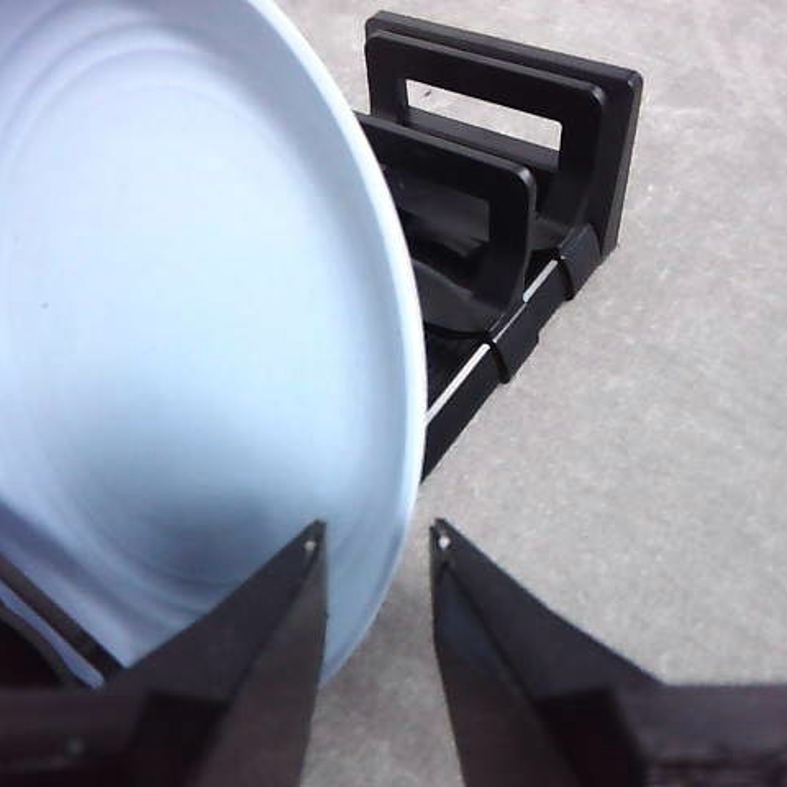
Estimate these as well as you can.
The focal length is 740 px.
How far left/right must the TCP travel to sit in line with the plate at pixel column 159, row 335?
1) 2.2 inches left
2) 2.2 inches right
1) 2.2 inches left
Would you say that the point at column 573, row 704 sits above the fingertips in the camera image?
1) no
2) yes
1) no
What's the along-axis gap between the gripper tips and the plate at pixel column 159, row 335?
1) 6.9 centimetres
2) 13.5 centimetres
1) 6.9 centimetres
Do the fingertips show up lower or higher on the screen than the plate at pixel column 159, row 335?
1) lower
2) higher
1) lower
